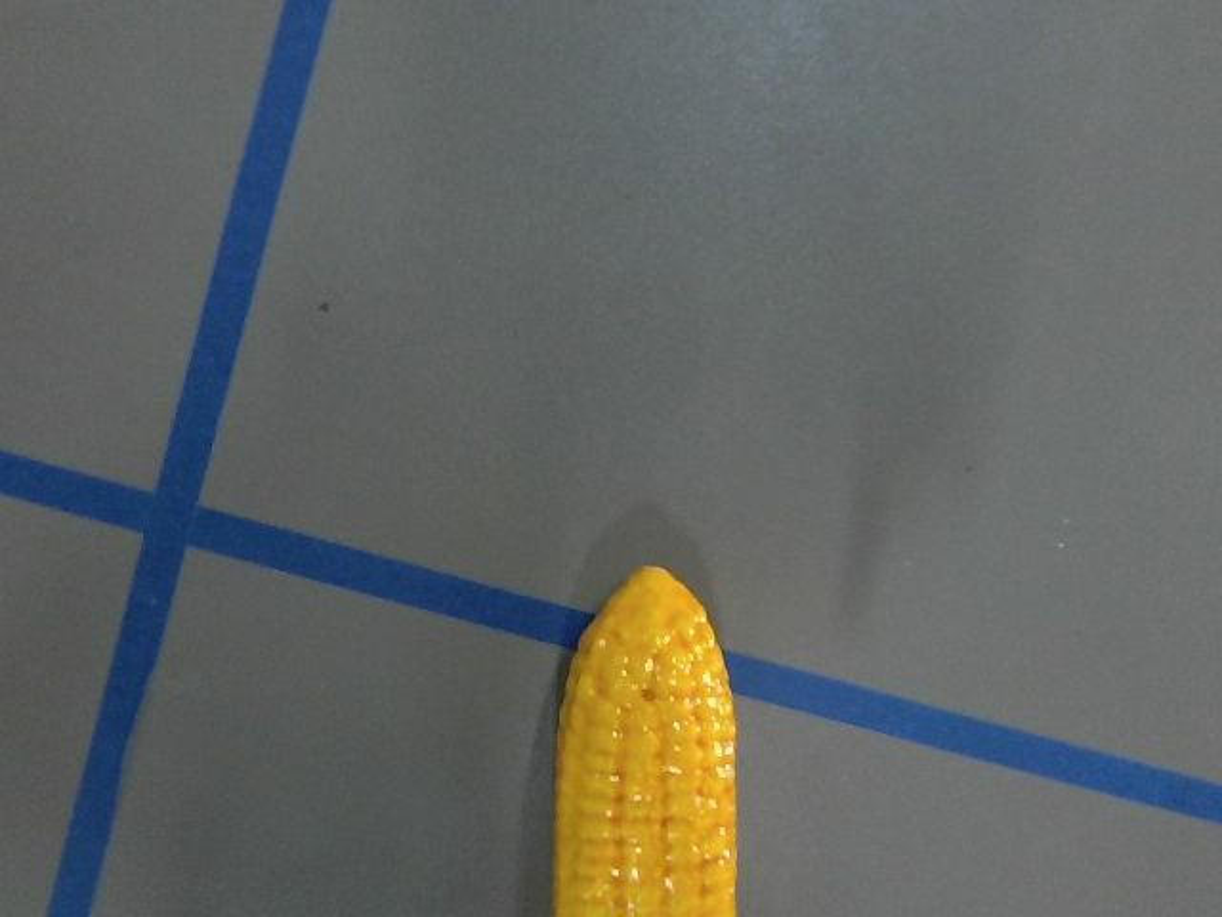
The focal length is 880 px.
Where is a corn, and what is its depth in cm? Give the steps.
Position in the image: (646, 849)
Opposite edges: (558, 742), (734, 742)
Size in the image = 734 - 558 = 176 px
Physical size ≈ 3.7 cm
Distance = focal length × physical size / size in the image = 880 × 3.7 / 176 = 18.5 cm
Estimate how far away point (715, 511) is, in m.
0.207
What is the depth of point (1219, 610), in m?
0.215
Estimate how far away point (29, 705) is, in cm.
20.5
